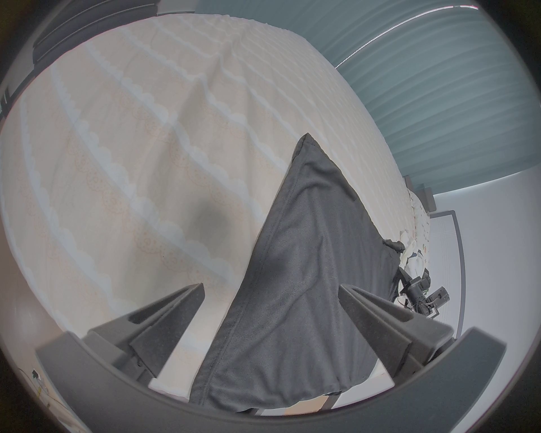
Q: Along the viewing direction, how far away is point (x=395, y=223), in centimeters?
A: 51.3
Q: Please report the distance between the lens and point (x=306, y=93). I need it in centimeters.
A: 29.0
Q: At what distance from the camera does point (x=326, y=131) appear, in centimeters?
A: 29.4
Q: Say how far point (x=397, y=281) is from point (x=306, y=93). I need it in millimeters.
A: 672
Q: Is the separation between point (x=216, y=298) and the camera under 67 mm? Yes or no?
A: no
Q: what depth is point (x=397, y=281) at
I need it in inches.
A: 15.8
